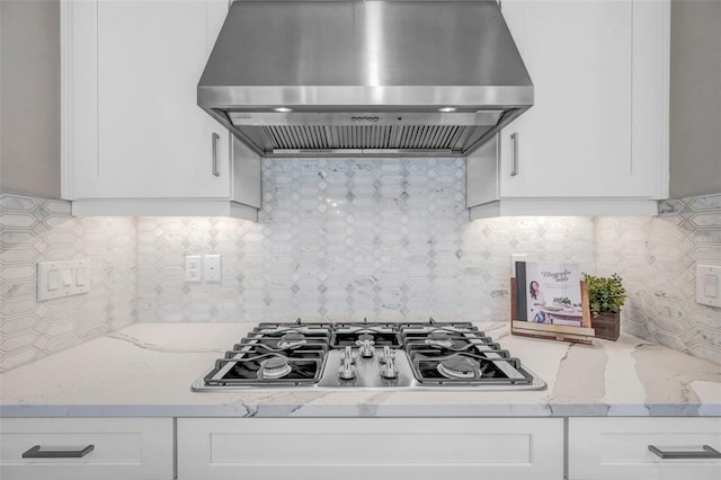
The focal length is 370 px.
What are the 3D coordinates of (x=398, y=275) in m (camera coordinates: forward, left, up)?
(1.67, -0.17, -0.16)

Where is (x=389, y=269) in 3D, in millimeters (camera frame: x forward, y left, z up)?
(1670, -130, -135)

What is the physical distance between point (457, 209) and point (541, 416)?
951 millimetres

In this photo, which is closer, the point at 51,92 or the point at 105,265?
the point at 51,92

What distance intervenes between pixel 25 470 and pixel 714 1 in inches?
91.3

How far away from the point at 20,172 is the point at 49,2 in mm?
582

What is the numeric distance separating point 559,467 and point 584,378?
0.84 feet

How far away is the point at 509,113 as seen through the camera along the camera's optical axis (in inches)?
45.3

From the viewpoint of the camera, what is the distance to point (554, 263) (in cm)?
144

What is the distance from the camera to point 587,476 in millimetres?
909

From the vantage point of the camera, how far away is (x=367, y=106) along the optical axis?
1.07 m

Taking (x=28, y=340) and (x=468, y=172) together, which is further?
(x=468, y=172)

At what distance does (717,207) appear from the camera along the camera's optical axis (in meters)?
1.13

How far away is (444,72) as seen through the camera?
3.56 ft

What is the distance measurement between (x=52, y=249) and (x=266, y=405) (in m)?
0.96

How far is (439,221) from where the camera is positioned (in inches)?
65.5

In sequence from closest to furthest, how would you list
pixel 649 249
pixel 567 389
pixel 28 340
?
pixel 567 389 → pixel 28 340 → pixel 649 249

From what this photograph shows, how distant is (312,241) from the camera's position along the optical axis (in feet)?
5.48

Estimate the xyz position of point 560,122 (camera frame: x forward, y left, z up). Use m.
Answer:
(1.26, -0.68, 0.40)

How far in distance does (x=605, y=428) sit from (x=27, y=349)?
1.67m

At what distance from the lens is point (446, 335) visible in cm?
136

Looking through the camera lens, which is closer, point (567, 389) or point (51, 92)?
point (567, 389)

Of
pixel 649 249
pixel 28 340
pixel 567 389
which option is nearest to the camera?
pixel 567 389
